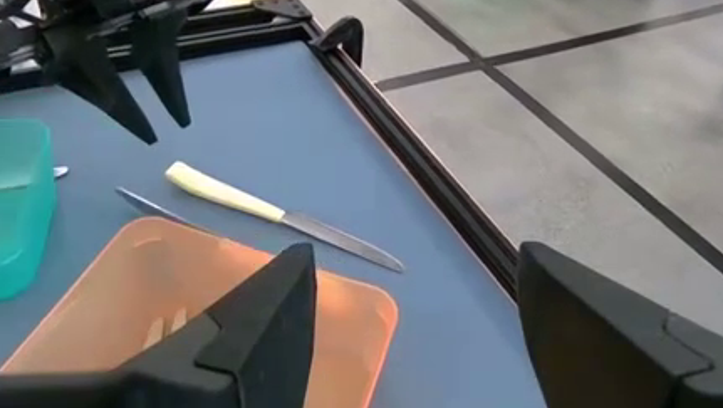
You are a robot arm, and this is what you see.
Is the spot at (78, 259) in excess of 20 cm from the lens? Yep.
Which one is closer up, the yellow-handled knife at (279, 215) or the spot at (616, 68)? Going with the yellow-handled knife at (279, 215).
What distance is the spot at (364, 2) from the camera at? Close to 268.8 cm.
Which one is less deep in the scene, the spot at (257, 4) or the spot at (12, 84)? the spot at (12, 84)
